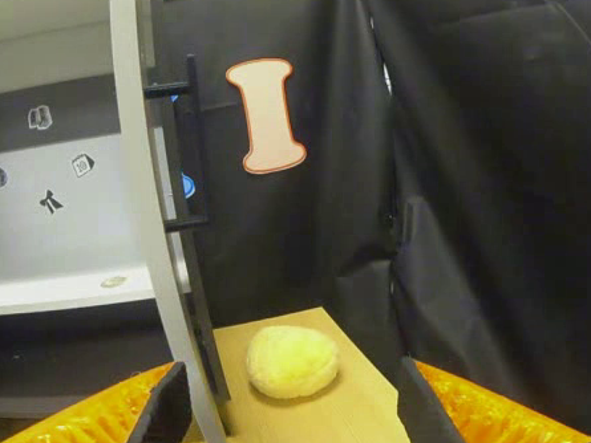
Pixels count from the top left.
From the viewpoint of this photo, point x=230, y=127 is 91.7 centimetres away.
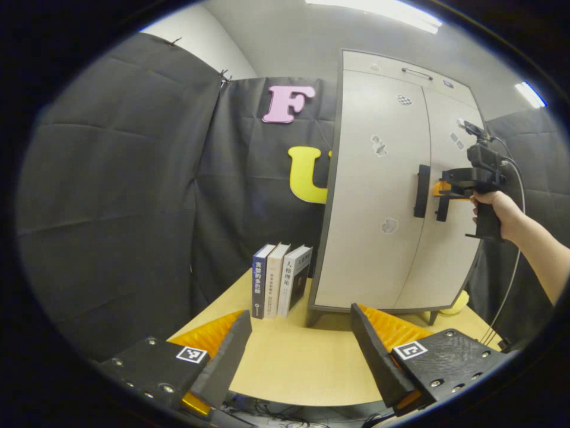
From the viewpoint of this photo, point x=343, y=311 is 51.1 centimetres away.
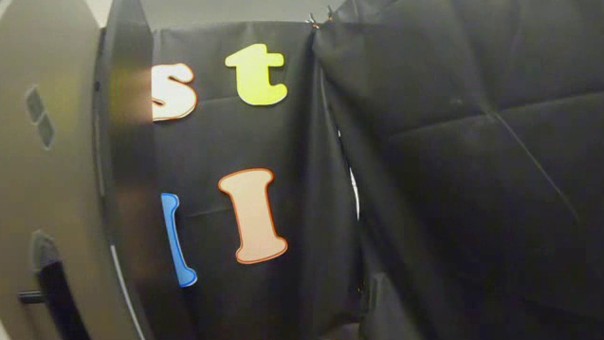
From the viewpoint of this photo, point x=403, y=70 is 62.2 centimetres away.
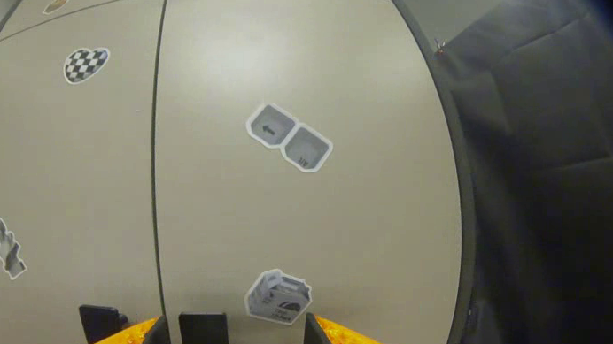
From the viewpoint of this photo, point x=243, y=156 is 18.5 centimetres away.
